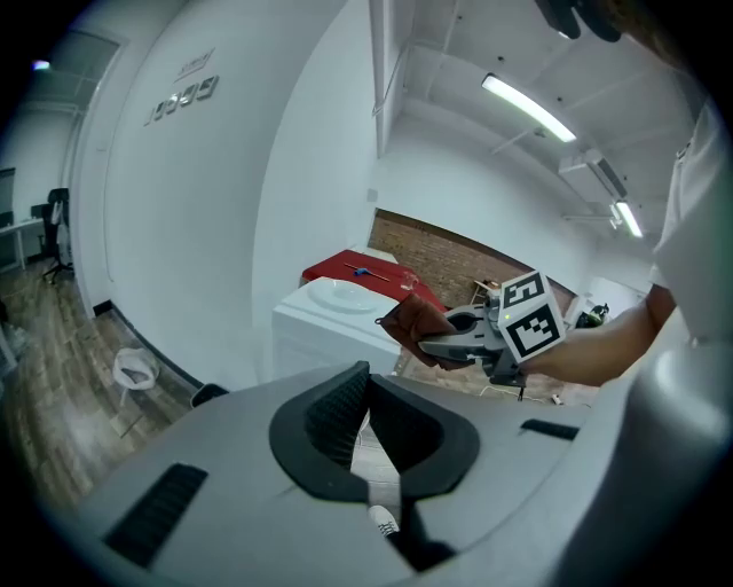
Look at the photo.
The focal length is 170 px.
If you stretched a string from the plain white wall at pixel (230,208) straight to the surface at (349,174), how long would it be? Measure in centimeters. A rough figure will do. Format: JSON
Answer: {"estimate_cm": 98}
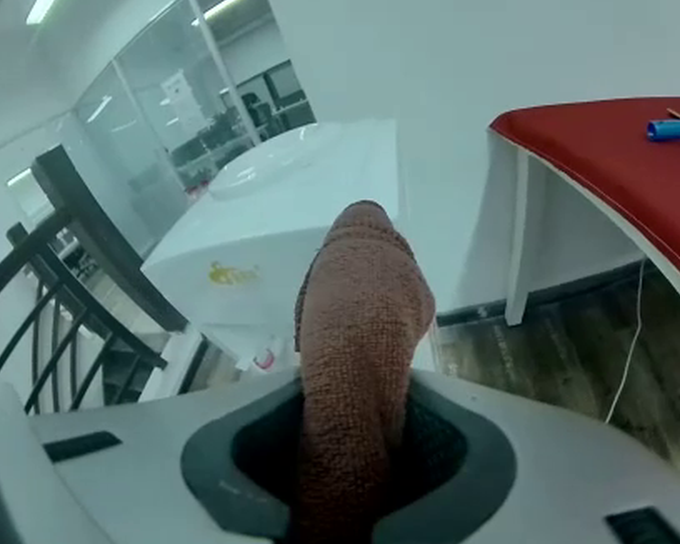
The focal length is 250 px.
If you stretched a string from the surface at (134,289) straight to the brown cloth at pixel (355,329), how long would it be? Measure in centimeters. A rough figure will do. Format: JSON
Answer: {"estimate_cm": 152}
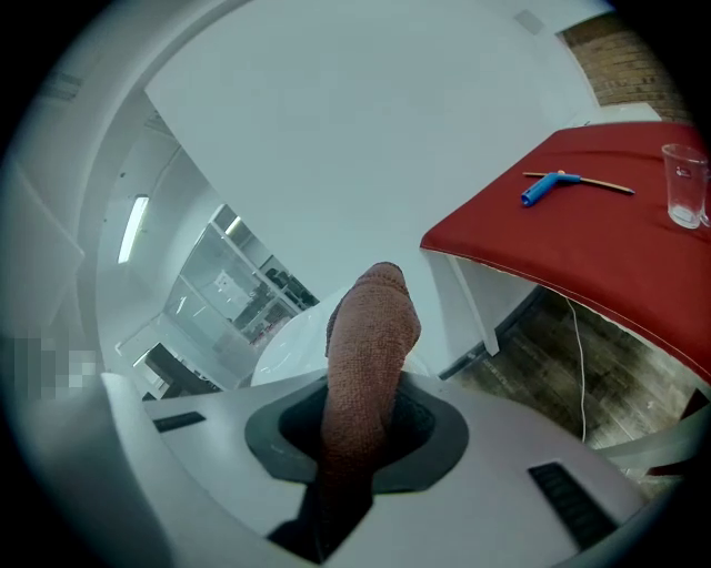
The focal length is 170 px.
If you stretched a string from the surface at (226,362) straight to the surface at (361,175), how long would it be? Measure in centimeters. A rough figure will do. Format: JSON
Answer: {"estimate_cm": 423}
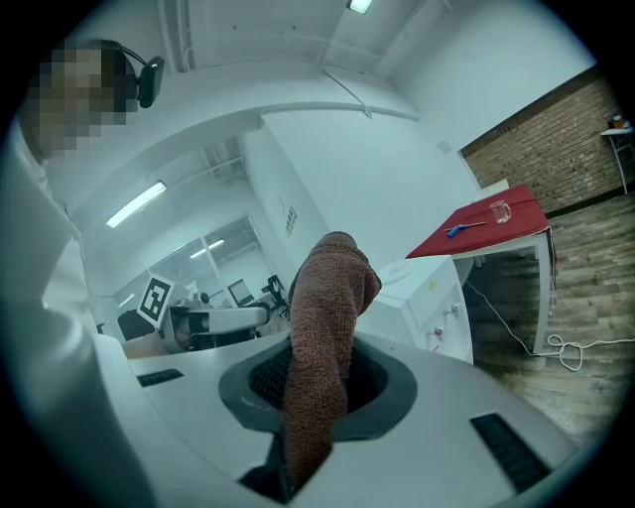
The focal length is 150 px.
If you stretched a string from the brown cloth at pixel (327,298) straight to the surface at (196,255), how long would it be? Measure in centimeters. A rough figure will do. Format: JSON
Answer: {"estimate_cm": 307}
